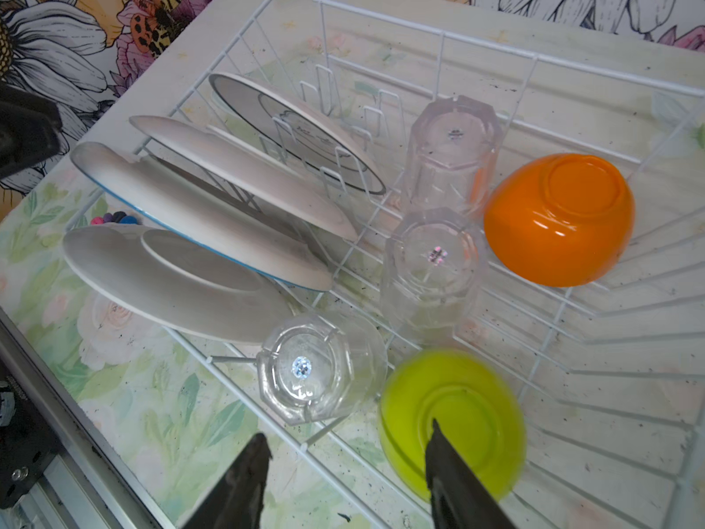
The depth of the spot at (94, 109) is 547mm.
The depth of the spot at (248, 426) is 283mm.
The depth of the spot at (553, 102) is 369mm.
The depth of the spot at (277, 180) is 203mm.
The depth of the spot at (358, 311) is 308mm.
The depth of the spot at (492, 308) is 289mm.
